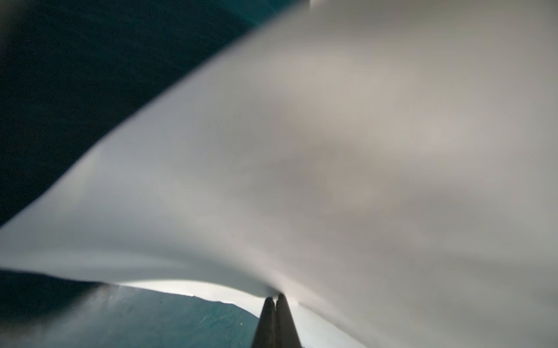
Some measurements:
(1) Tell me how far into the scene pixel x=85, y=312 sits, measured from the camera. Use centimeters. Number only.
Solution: 7.8
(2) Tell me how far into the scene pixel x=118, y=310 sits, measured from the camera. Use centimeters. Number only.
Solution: 8.7
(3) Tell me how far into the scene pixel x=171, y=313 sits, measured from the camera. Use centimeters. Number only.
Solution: 10.7
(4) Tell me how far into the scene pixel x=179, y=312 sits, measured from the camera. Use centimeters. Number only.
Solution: 11.0
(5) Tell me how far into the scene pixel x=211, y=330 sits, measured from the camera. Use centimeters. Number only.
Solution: 13.5
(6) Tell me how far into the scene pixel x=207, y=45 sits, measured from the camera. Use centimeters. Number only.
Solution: 8.1
